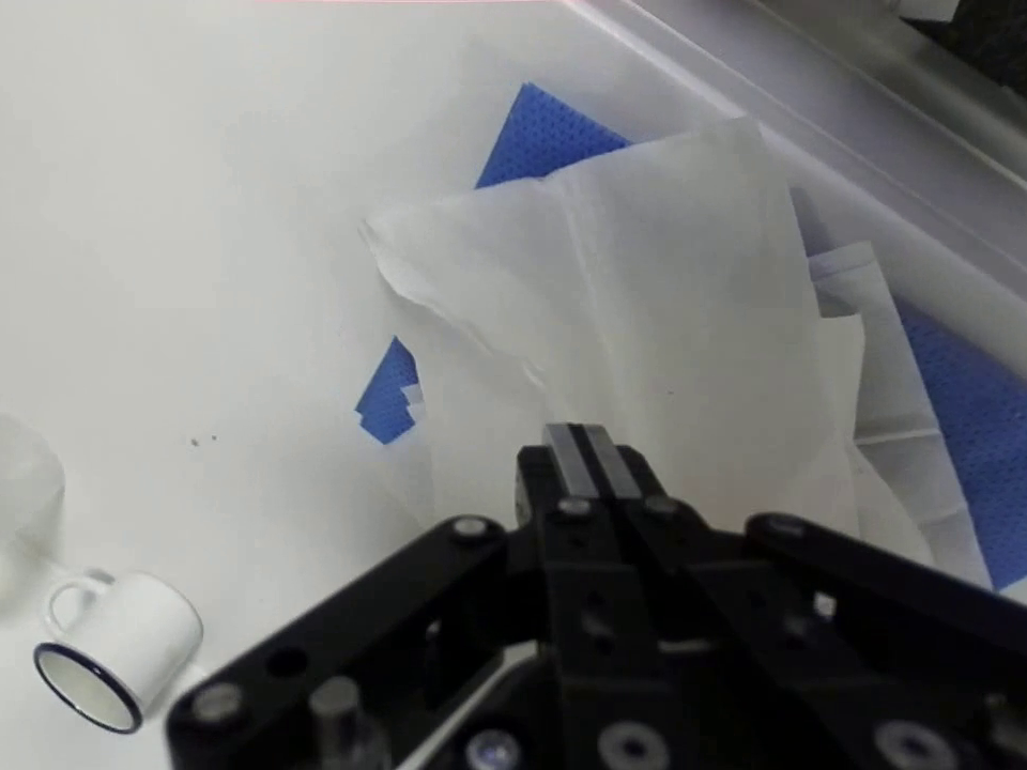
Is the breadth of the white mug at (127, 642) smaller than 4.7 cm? No
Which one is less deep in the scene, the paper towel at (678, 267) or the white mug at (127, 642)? The paper towel
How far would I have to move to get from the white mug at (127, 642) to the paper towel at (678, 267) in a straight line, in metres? 0.452 m
